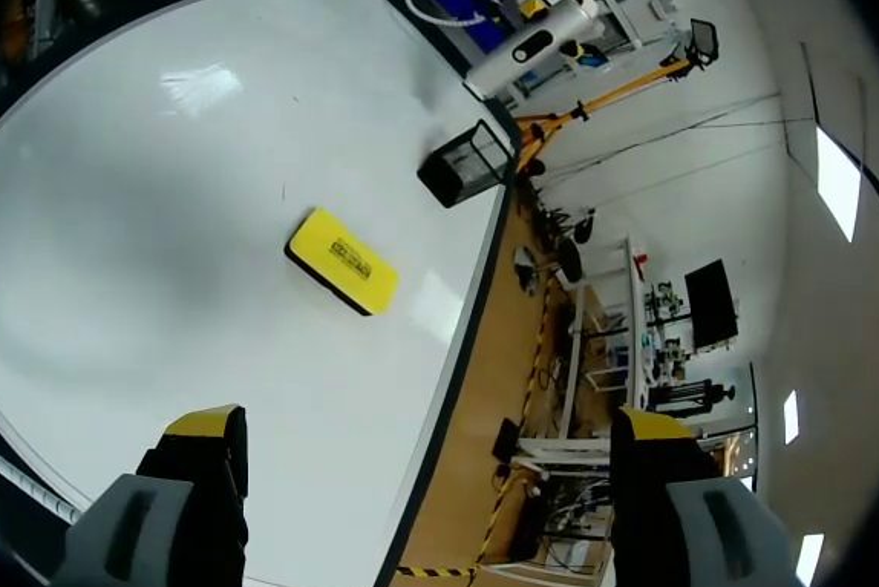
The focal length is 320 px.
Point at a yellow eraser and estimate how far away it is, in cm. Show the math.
Location: (337, 259)
Opposite edges: (299, 226), (390, 302)
Size in pixels = √((390 - 299)² + (302 - 226)²) = 119 px
Physical size ≈ 11.3 cm
Depth = focal length · physical size / size in pixels = 320 · 11.3 / 119 = 30.4 cm
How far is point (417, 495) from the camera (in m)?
0.29
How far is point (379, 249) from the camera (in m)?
0.35
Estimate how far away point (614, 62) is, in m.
1.35
